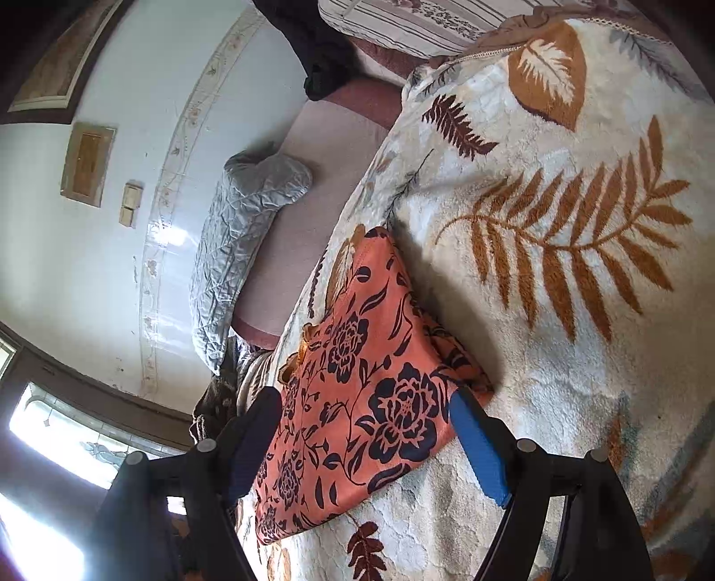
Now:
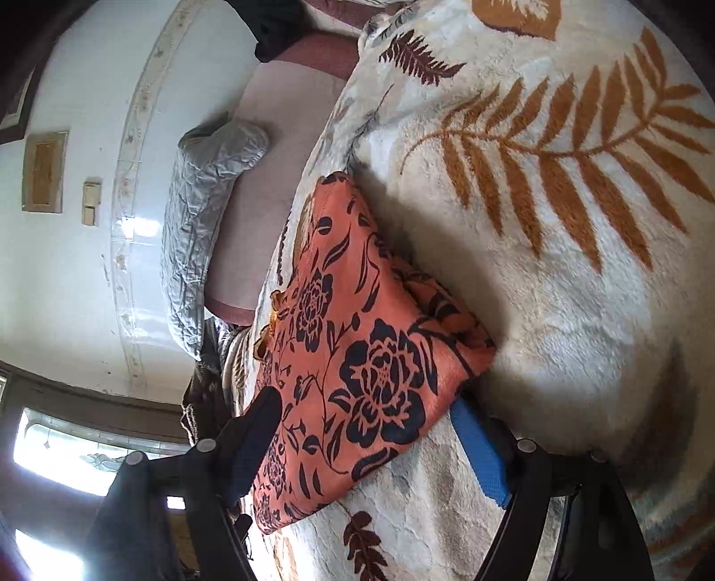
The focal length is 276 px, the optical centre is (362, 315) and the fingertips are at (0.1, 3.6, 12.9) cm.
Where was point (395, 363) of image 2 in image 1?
[417, 397]
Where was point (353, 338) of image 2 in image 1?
[383, 375]
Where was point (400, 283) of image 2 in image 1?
[427, 337]
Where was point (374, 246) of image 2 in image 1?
[409, 304]
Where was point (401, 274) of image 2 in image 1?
[429, 330]
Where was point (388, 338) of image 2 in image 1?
[413, 378]
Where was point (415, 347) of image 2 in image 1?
[434, 387]
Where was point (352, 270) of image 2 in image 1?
[387, 319]
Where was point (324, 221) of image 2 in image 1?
[363, 270]
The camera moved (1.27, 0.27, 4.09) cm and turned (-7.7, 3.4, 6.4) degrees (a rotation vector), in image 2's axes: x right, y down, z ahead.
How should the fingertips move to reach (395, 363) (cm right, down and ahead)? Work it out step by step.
Match in image 1: (417, 397)
Lens distortion: too large to triangulate
Depth ≈ 13.2 cm
Right of the camera = (x - centre x) * depth / focal length = (395 - 362) * 13.2 / 276 = 1.6 cm
Down from the camera = (y - centre y) * depth / focal length = (363 - 315) * 13.2 / 276 = 2.3 cm
From the fingertips = (right, down, depth) - fingertips = (1.6, 2.3, 13.2) - (0.1, 3.6, 12.9) = (1.5, -1.3, 0.3) cm
Between the fingers? maybe
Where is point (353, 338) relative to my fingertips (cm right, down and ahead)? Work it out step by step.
Match in image 1: (383, 375)
Lens distortion: small
Corrected for the turn = (383, 375) rotated by (7.7, -3.4, -6.4) degrees = (371, 335)
Parallax in x = 371 - 353 = 18 px
Pixels from centre = 371 - 362 = 9 px
Depth = (focal length * move right - pixels from centre * move ahead) / parallax = (276 * 1.27 - 9 * 4.09) / 18 = (350.52 - 36.81) / 18 = 313.71 / 18 = 17.4 cm
Right of the camera = (x - centre x) * depth / focal length = (353 - 362) * 17.4 / 276 = -0.6 cm
Down from the camera = (y - centre y) * depth / focal length = (338 - 315) * 17.4 / 276 = 1.4 cm
From the fingertips = (right, down, depth) - fingertips = (-0.6, 1.4, 17.4) - (0.1, 3.6, 12.9) = (-0.7, -2.2, 4.5) cm
Between the fingers? no
